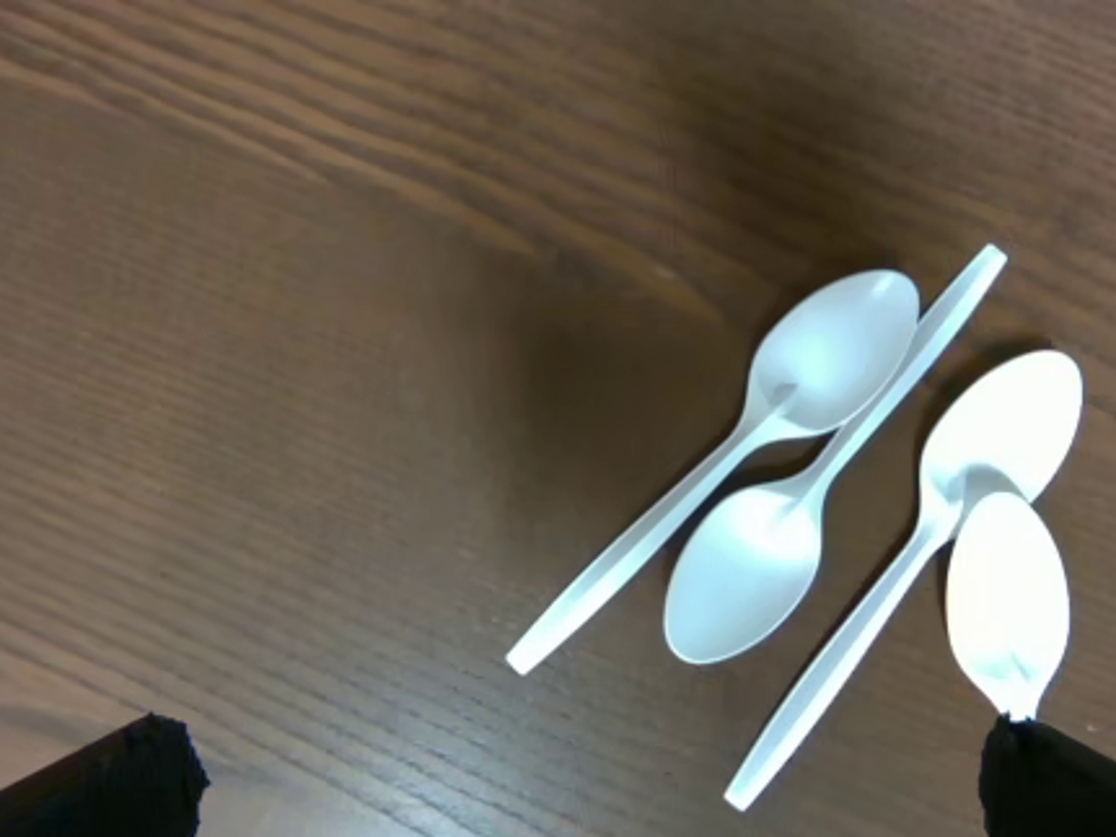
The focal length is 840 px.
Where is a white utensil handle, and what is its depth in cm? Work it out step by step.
Position in the image: (829, 669)
Endpoints: (731, 804), (936, 524)
Size in pixels = sqrt((936 - 731)^2 + (804 - 524)^2) = 347 px
True size ≈ 10.6 cm
Depth = focal length * true size / size in pixels = 840 * 10.6 / 347 = 25.7 cm
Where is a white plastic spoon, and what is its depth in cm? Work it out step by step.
Position in the image: (1008, 592)
Endpoints: (946, 606), (1068, 606)
Size in pixels = 1068 - 946 = 122 px
True size ≈ 3.7 cm
Depth = focal length * true size / size in pixels = 840 * 3.7 / 122 = 25.5 cm
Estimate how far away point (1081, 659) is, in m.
0.26
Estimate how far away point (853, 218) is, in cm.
27.5
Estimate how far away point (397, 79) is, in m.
0.28
